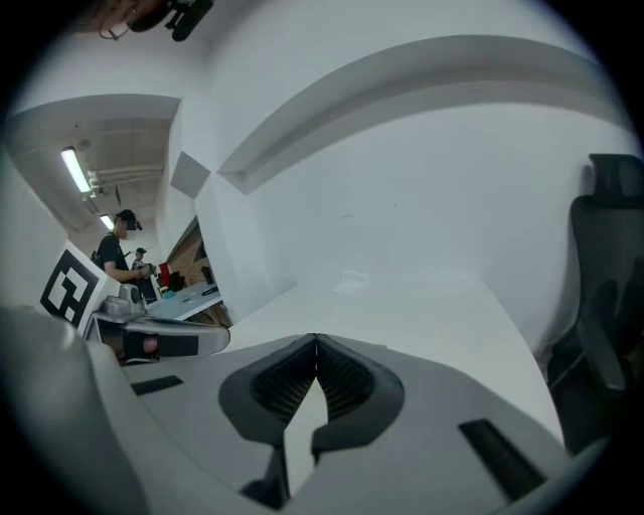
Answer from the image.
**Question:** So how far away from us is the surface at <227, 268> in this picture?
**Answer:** 0.780 meters

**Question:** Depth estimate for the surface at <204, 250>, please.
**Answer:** 1.059 meters

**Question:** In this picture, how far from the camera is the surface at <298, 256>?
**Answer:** 0.733 meters

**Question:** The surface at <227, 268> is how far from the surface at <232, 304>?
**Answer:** 0.267 meters

